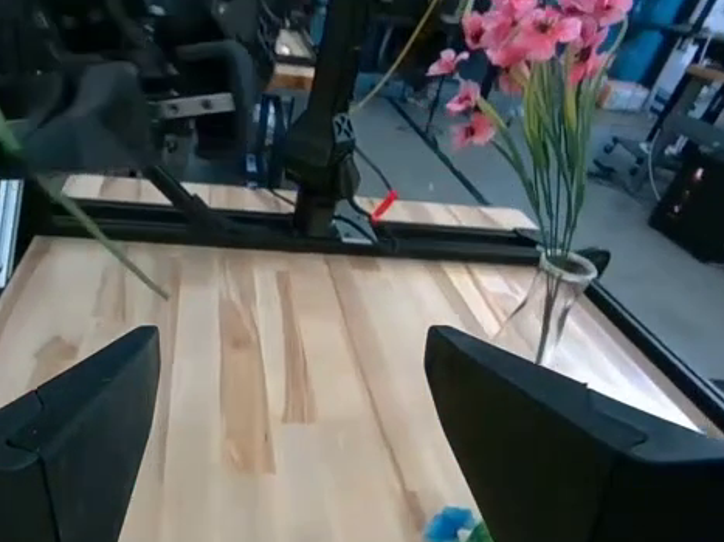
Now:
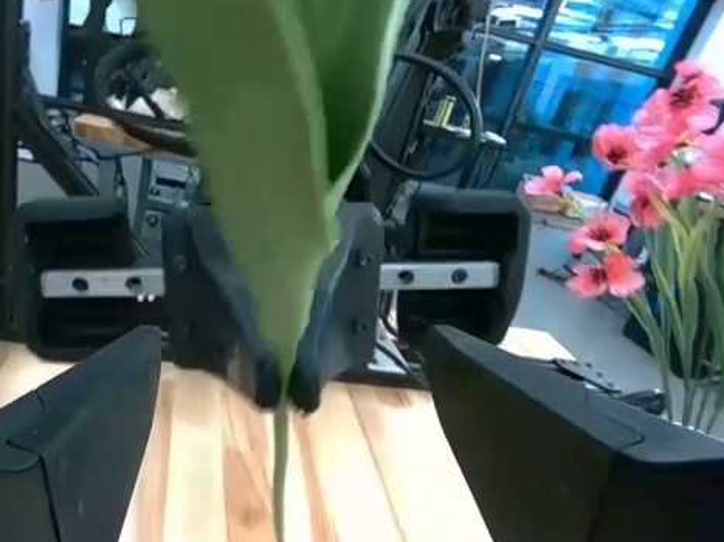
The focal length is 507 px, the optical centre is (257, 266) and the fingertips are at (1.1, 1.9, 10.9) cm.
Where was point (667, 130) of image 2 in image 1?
[502, 13]
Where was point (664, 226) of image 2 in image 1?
[522, 90]
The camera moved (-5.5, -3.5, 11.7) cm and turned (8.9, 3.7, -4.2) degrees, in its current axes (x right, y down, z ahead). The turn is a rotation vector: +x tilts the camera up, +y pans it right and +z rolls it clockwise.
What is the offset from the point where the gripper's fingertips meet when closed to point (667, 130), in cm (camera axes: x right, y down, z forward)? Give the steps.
Match in image 1: (502, 13)
Lens distortion: small
Corrected for the turn = (502, 13) rotated by (-8.9, -3.7, 4.2) degrees = (463, 126)
Disparity in x = 463 − 667 = -204 px
Pixels from centre = 463 − 257 = 206 px
Depth = (focal length × move right − pixels from centre × move ahead) ÷ disparity = (507 × (-5.5) − 206 × 11.7) ÷ (-204) = (-2788.5 − 2410.2) ÷ (-204) = -5198.7 ÷ (-204) = 25.5 cm
Right of the camera ≈ 20.9 cm
Down from the camera ≈ -6.9 cm
Offset = (right, down, depth) − fingertips = (20.9, -6.9, 25.5) − (1.1, 1.9, 10.9) = (19.8, -8.8, 14.6) cm
Between the fingers? no
